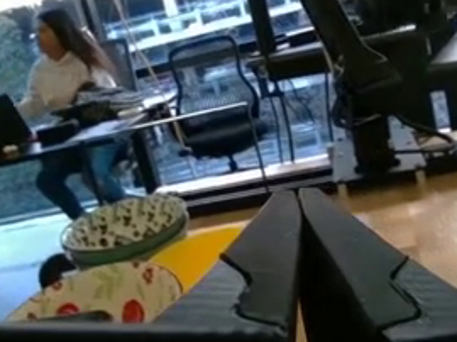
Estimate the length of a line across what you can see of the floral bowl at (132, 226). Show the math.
Physical size ≈ 12.4 cm
Edge pixels: (63, 241), (187, 219)
Apparent size = √((187 - 63)² + (241 - 219)²) = 126 px
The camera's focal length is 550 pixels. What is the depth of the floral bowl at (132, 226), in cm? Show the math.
Depth = focal length × physical size / apparent size = 550 × 12.4 / 126 = 54.1 cm
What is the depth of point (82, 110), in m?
2.292
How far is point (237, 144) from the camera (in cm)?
279.8
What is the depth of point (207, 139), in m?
2.791
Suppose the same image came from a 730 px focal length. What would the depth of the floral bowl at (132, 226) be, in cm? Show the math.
Depth = focal length × physical size / apparent size = 730 × 12.4 / 126 = 71.8 cm
